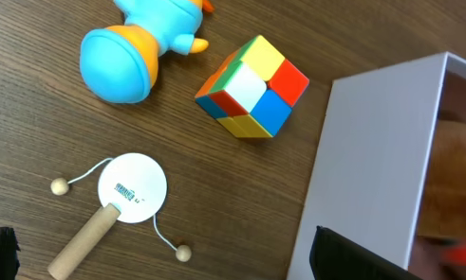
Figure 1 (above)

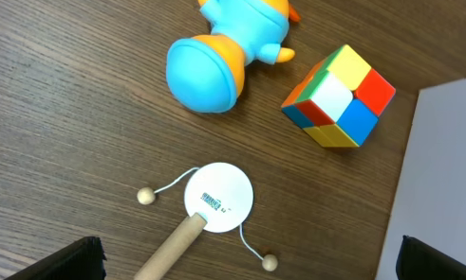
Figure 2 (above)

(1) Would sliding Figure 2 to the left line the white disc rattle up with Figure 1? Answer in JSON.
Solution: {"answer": "yes"}
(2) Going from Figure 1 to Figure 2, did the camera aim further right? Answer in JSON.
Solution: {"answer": "no"}
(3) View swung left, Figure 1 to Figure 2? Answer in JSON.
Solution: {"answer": "yes"}
